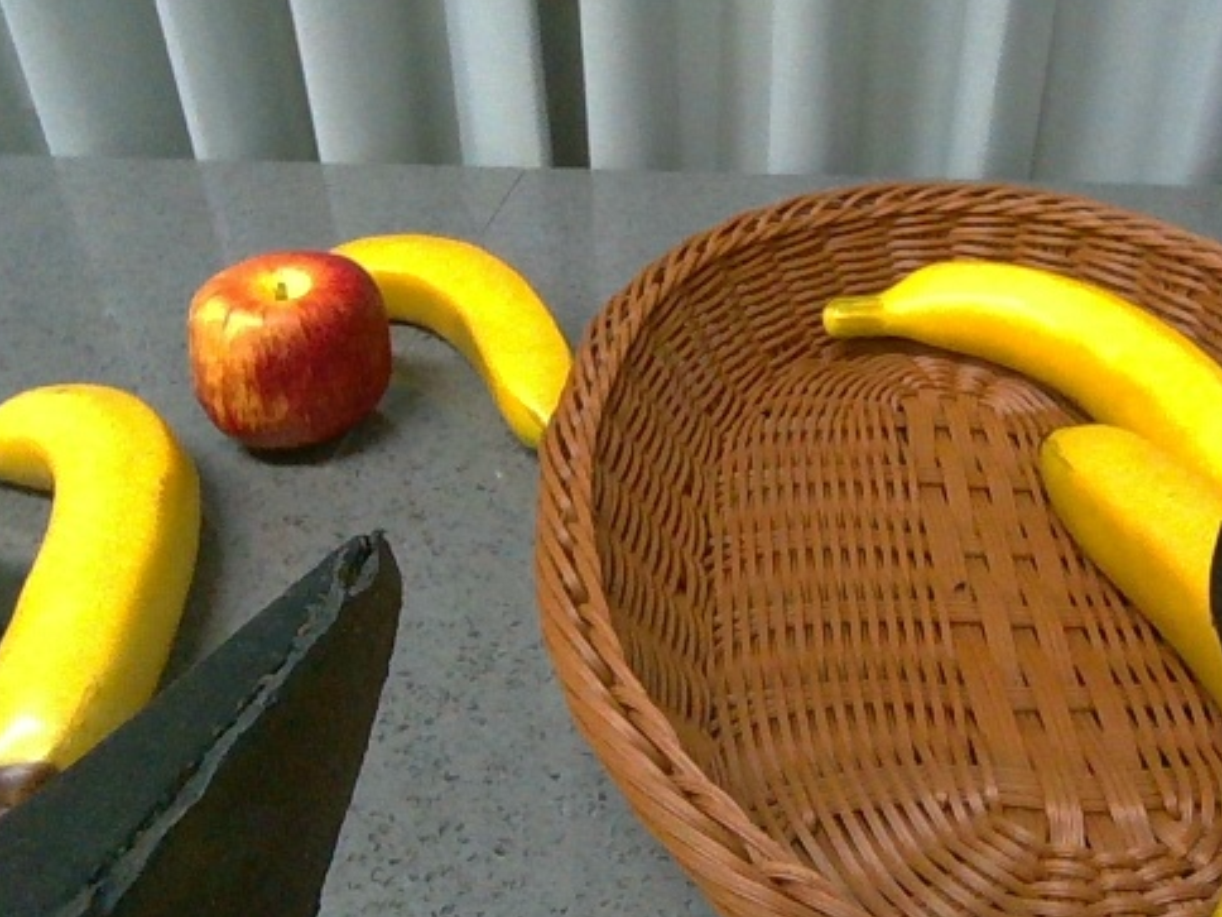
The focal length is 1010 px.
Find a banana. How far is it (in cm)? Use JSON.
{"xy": [448, 289], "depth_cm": 42.0}
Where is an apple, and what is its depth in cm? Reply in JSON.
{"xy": [291, 352], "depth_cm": 35.1}
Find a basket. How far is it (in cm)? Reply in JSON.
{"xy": [862, 688], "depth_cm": 27.0}
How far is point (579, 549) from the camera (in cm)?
23.8
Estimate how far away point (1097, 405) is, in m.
0.355
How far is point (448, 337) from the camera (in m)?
0.434
